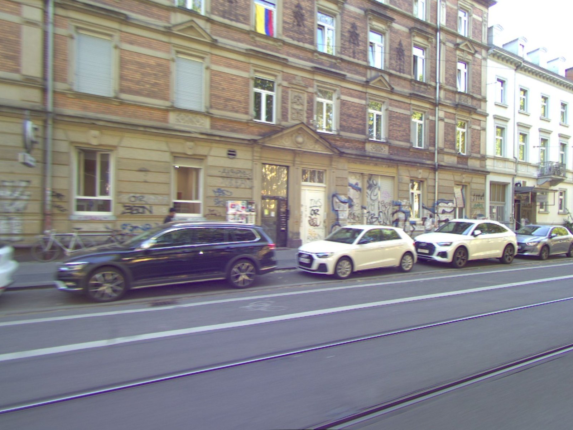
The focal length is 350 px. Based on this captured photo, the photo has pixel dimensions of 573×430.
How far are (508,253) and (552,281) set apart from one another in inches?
200

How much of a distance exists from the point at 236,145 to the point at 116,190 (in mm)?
4778

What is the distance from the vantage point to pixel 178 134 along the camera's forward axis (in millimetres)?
13819

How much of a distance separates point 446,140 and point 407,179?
13.0 ft

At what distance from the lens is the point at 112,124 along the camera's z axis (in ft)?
41.9

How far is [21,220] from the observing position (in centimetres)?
1162

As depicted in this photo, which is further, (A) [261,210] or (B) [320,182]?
(B) [320,182]

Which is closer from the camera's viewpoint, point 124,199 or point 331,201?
point 124,199

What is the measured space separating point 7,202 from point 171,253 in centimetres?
722

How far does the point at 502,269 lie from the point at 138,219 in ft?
41.4

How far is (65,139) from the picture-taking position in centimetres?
1228

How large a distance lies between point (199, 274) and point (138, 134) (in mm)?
7494

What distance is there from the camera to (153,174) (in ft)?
44.1

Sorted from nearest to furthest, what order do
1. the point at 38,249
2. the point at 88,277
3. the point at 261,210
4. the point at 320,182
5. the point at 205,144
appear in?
the point at 88,277 → the point at 38,249 → the point at 205,144 → the point at 261,210 → the point at 320,182

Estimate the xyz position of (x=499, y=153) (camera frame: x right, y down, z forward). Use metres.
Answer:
(14.79, -4.12, 23.48)

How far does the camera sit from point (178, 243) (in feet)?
28.6

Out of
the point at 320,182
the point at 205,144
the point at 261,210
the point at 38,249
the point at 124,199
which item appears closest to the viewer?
the point at 38,249

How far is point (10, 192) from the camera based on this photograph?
37.6 ft

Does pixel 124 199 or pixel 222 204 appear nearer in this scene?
pixel 124 199

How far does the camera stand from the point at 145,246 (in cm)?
741

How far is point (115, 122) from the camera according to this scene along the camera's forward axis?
1269 cm

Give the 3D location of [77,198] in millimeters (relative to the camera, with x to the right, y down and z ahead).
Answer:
(-7188, -541, 12729)

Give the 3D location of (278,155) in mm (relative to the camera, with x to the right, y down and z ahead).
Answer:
(-315, -2548, 15794)
